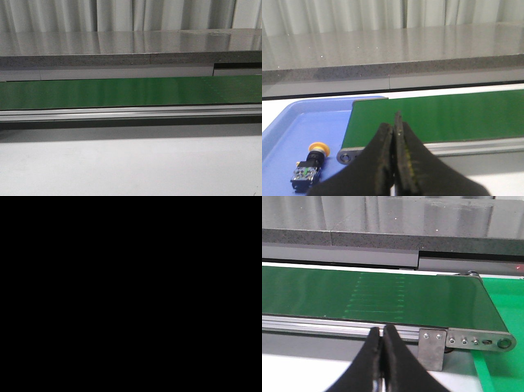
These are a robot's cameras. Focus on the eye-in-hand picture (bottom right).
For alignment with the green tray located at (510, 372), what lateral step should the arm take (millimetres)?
169 millimetres to the right.
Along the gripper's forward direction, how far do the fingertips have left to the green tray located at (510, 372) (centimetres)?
Still 16.1 centimetres.
